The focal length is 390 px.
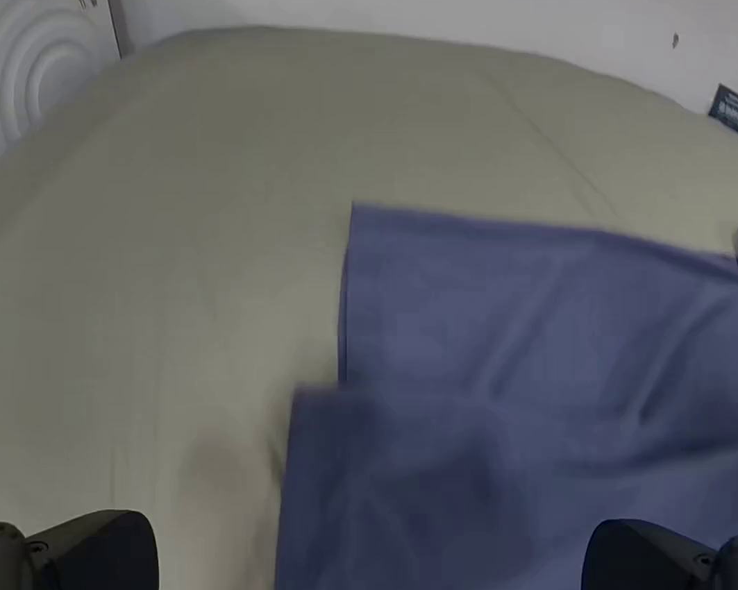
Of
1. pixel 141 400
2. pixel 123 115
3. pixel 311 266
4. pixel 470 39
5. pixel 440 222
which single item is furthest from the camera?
pixel 470 39

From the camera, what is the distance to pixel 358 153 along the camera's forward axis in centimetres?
38.4

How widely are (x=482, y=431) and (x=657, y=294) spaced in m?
0.215

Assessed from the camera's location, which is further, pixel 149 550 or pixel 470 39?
pixel 470 39

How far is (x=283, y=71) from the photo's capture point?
570 mm

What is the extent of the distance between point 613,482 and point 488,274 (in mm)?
165

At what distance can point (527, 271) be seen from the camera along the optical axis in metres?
0.283

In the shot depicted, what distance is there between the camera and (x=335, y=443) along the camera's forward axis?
0.191 meters

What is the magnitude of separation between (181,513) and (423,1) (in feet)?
3.726

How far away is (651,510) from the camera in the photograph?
16.4 centimetres

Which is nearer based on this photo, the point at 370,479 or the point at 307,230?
the point at 370,479

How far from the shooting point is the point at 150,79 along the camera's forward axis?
582mm

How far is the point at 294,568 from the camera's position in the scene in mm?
150

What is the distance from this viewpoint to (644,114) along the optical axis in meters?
0.627

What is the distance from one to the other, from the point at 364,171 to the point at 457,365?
21.3 centimetres

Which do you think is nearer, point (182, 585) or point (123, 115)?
point (182, 585)

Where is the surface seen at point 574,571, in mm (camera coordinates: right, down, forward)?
(106, 139, 149)

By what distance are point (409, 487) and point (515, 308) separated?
0.143 metres

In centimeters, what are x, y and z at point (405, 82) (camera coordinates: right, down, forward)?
(5.2, -32.1, 54.2)

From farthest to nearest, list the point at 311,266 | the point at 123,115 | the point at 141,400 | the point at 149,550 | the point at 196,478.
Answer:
the point at 123,115 → the point at 311,266 → the point at 141,400 → the point at 196,478 → the point at 149,550

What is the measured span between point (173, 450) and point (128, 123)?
0.480 metres

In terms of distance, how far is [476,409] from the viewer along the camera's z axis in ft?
0.683

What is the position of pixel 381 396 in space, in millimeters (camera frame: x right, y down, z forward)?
(7, 56, 210)
